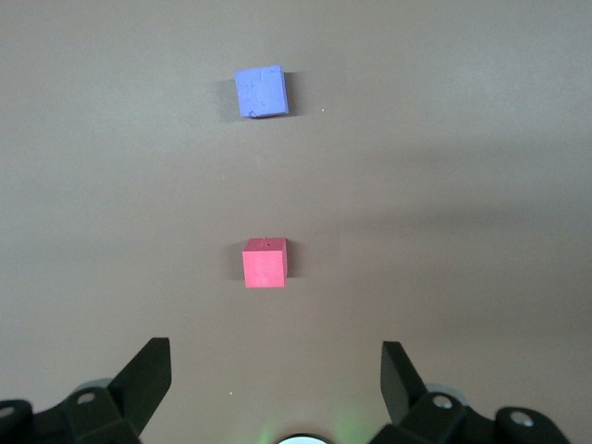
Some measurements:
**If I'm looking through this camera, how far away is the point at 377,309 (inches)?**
The point at 377,309 has a depth from the camera of 24.1 in.

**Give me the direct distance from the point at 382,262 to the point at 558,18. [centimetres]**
The straight-line distance between the point at 382,262 and the point at 558,18 is 41.6 cm.

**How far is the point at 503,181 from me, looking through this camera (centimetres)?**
The distance between the lens and the point at 503,181 is 54.5 cm.

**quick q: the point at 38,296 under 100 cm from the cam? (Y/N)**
Y

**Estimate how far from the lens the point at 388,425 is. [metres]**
Looking through the camera, the point at 388,425 is about 0.087 m away.

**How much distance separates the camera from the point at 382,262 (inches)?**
From the lens, the point at 382,262 is about 23.2 in away.

